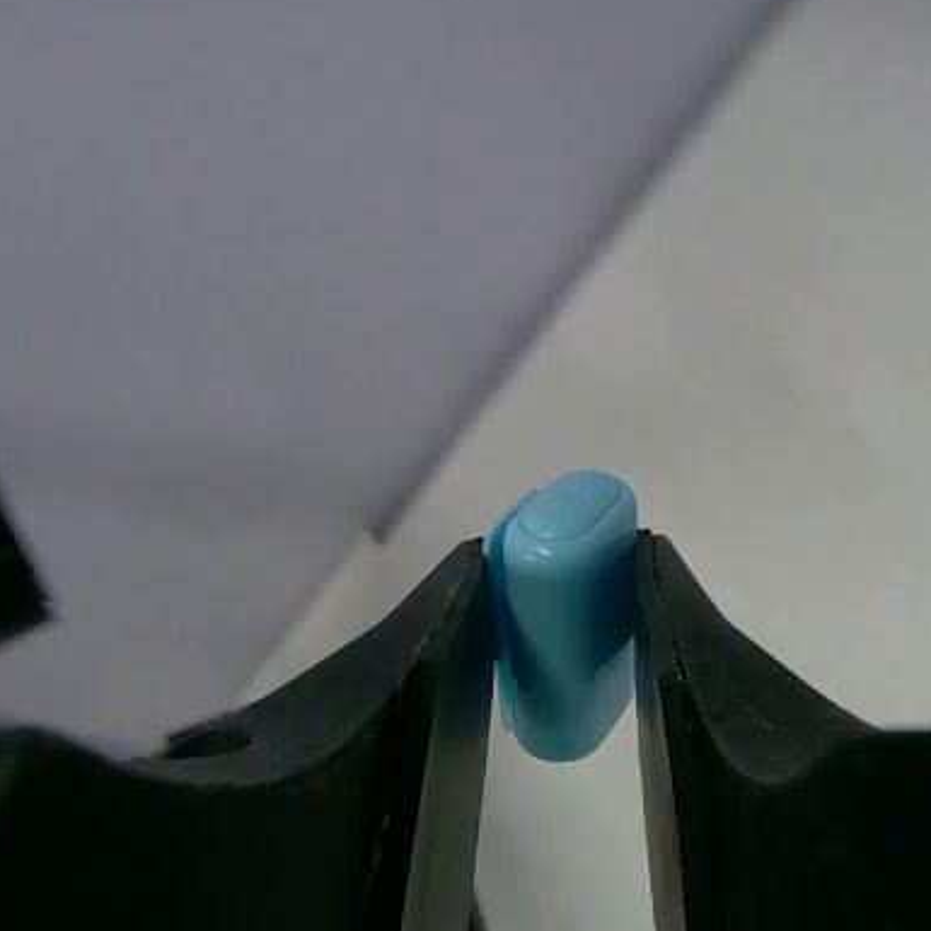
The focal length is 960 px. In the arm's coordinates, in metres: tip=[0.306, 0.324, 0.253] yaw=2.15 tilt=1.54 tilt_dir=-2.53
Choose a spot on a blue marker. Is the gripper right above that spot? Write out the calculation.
Blue marker: at (559, 550)
Where the gripper would land: (565, 558)
Error right in the picture ≈ 0.013 m
Error up in the picture ≈ -0.010 m
Picture right, in the arm's axes = (cos(yaw), sin(yaw)) = (cos(2.15), sin(2.15)) = (-0.547, 0.837)
Picture up, in the arm's axes = (-sin(yaw), cos(yaw)) = (-0.837, -0.547)
Move = error right × picture right + error up × picture up = 0.013 × (-0.547, 0.837) + (-0.010) × (-0.837, -0.547) = (0.001, 0.016) m
Goal = tip + move = (0.306, 0.324) + (0.001, 0.016) = (0.307, 0.340) m
Length of the move = √(0.001² + 0.016²) = 0.016 m
Lined up (within 0.02 m)? 0.016 < 0.02, so yes
